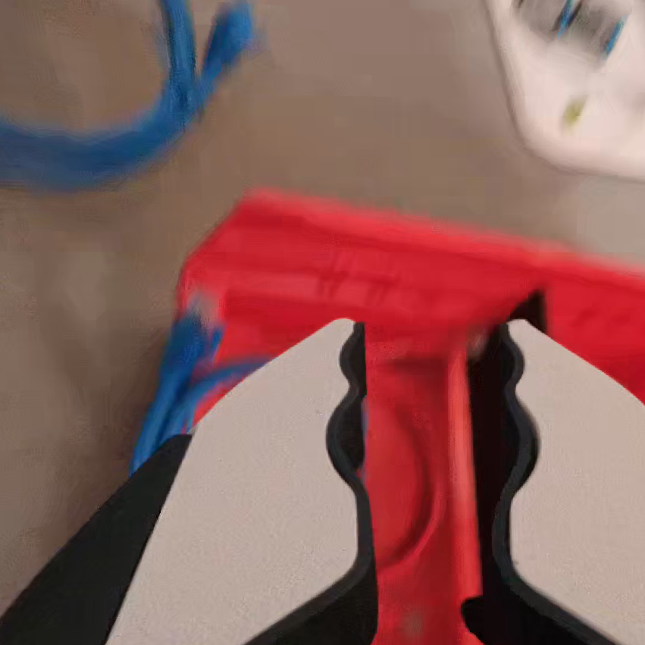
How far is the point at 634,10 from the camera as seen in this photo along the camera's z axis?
0.514 meters

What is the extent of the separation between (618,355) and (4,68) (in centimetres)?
34.5

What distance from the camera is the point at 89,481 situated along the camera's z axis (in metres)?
0.263

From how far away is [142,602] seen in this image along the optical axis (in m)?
0.072

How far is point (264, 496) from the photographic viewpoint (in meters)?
0.084

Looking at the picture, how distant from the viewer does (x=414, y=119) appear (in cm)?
38.9

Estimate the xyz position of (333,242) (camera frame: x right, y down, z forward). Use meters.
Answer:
(0.007, -0.029, 0.234)

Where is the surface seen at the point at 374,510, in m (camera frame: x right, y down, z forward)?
(0.028, 0.092, 0.290)

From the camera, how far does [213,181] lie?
0.328m

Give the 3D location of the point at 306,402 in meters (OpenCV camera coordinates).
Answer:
(-0.001, 0.014, 0.103)

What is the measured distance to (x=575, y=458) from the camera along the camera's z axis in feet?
0.271

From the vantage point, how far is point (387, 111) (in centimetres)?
38.4

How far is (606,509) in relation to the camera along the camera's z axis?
0.242 feet
